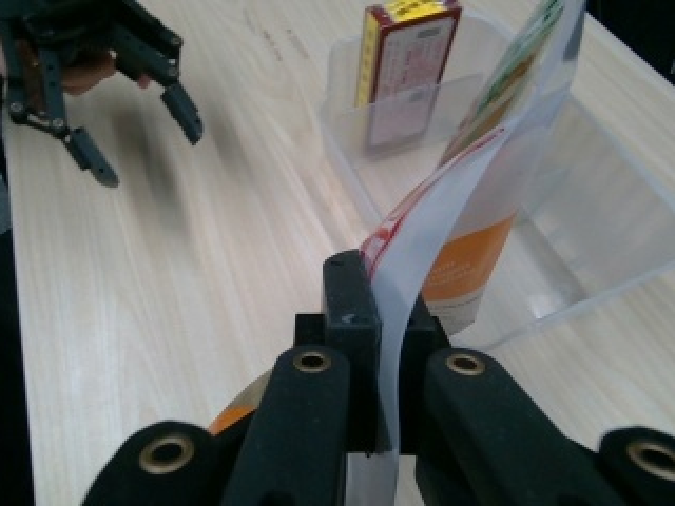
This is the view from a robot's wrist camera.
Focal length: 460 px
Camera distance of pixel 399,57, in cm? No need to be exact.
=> Approximately 31 centimetres
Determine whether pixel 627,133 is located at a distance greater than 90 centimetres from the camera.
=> No
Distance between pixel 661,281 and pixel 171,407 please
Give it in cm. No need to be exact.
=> Approximately 36 centimetres
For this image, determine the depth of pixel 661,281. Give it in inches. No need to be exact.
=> Approximately 14 inches
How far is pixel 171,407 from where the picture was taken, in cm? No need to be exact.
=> Approximately 28 centimetres
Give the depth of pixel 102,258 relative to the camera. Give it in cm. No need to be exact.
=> Approximately 34 centimetres
